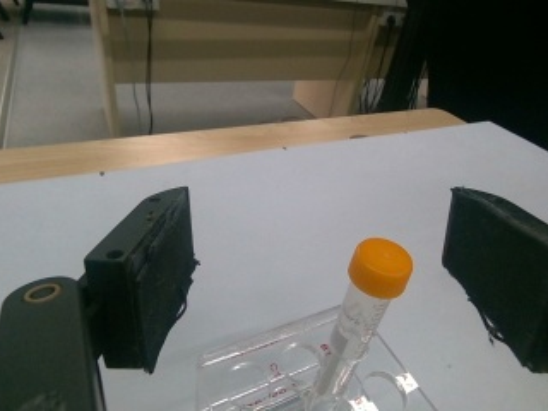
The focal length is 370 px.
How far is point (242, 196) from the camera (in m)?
0.356
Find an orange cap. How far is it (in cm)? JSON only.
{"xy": [381, 266], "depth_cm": 12.8}
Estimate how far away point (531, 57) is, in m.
1.094
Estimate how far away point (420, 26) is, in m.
1.394
